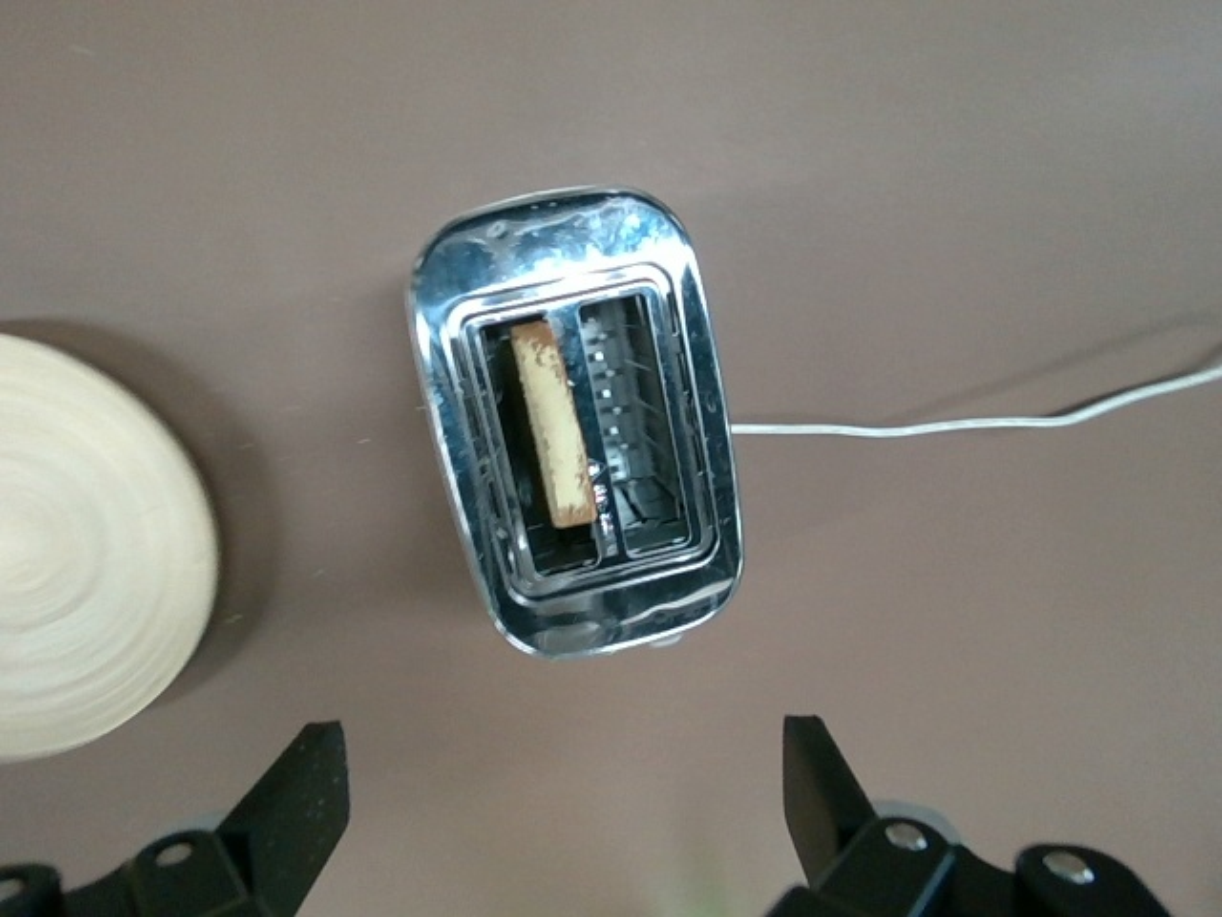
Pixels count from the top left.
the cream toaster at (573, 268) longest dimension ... 24.8 cm
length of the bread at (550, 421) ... 10.9 cm
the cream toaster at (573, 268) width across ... 15.4 cm
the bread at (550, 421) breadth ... 2.5 cm
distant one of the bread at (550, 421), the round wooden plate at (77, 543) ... the round wooden plate
